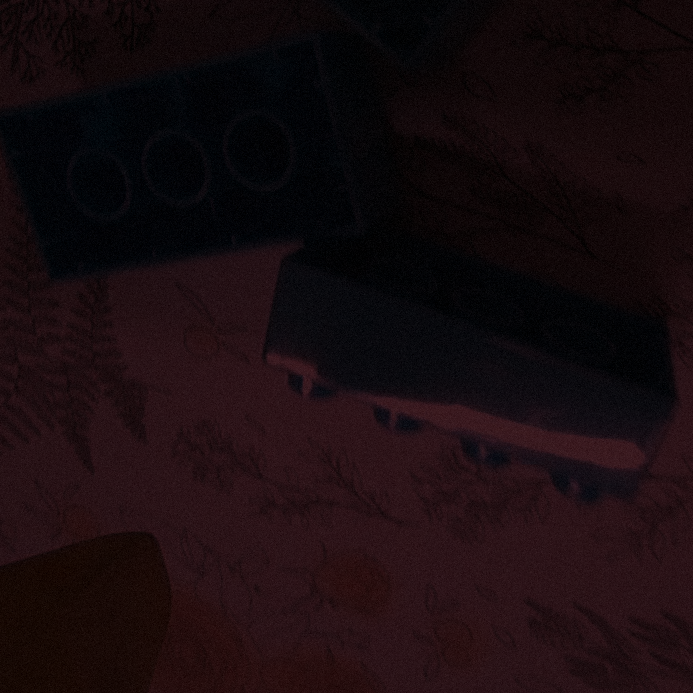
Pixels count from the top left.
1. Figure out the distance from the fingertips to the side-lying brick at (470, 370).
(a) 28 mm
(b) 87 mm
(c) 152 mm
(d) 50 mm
a
